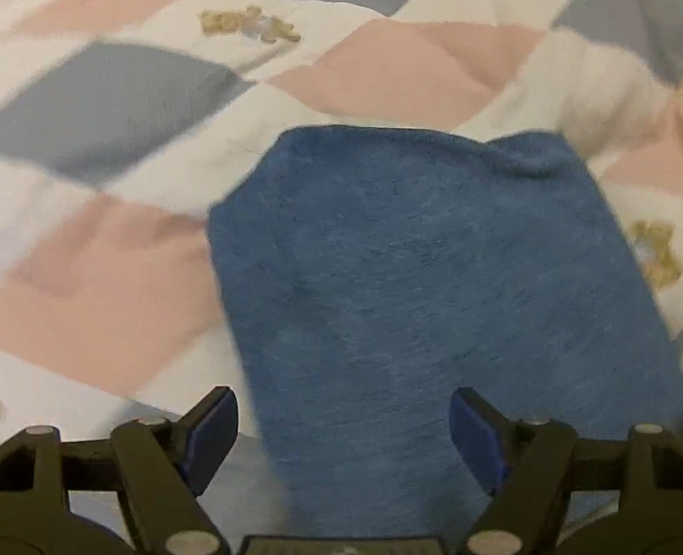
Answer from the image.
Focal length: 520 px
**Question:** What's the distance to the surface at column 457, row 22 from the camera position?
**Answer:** It's roughly 0.375 m from the lens.

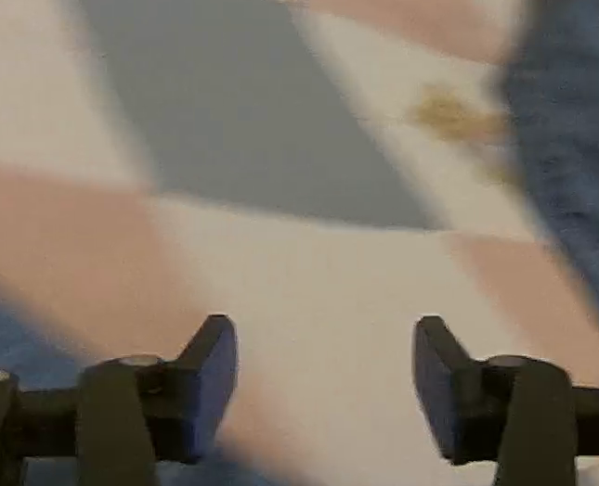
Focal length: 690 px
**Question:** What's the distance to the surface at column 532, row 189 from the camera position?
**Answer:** It's roughly 0.347 m from the lens.

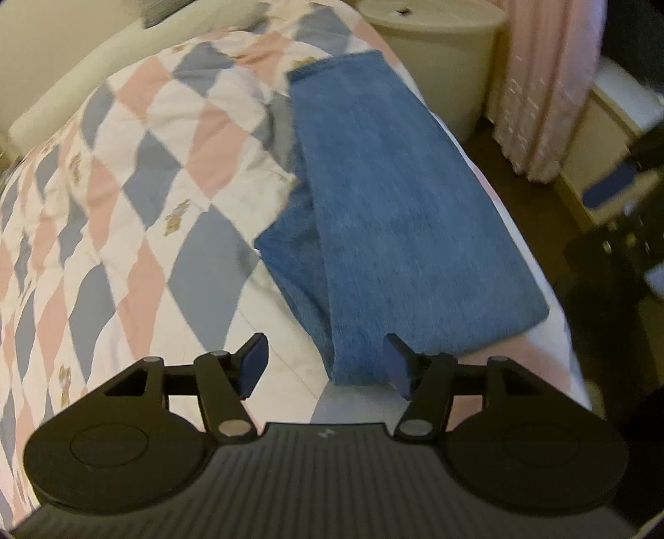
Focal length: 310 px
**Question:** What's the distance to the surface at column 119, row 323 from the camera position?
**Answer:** It's roughly 0.382 m from the lens.

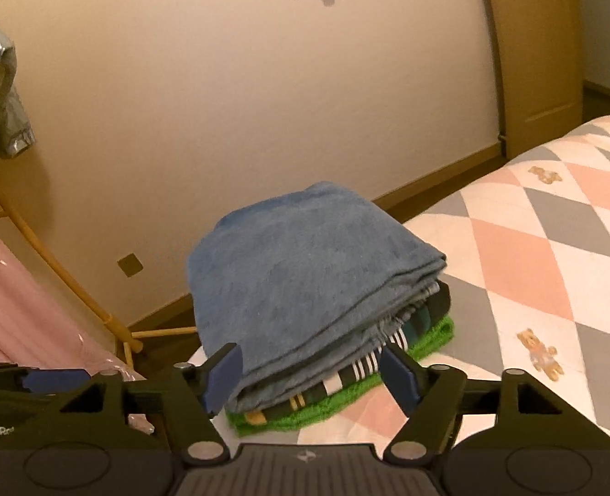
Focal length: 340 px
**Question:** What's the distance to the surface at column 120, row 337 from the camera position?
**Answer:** It's roughly 1.099 m from the lens.

